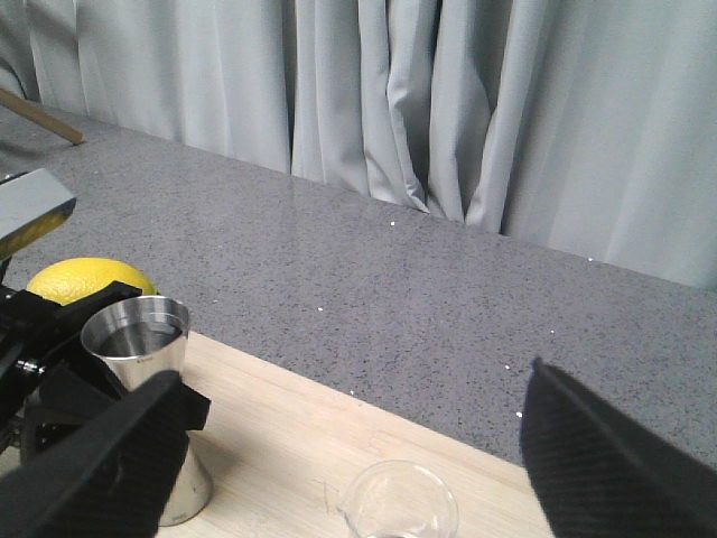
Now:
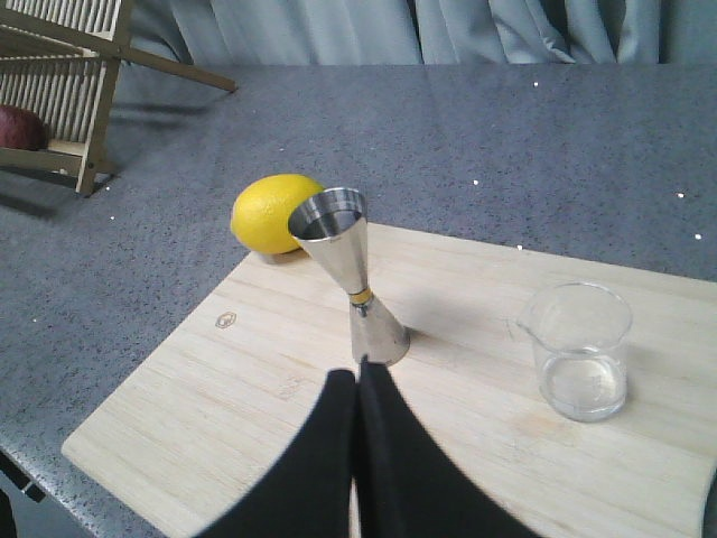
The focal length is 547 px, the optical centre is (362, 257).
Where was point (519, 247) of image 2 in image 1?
[351, 393]
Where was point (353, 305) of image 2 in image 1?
hidden
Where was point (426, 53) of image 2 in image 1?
[295, 164]
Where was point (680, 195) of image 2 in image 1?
[506, 367]
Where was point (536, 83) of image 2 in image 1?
[392, 223]
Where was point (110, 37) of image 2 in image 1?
out of view
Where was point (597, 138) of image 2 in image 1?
[440, 291]
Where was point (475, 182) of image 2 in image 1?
[320, 309]
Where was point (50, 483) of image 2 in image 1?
out of view
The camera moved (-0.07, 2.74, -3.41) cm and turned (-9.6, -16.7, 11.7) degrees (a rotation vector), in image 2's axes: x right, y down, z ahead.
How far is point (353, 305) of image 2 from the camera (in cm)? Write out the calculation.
In image 1: hidden, so can't triangulate
Estimated depth ≈ 34.6 cm
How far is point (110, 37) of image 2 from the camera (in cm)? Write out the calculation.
In image 1: out of view, so can't triangulate
Estimated depth ≈ 71.5 cm
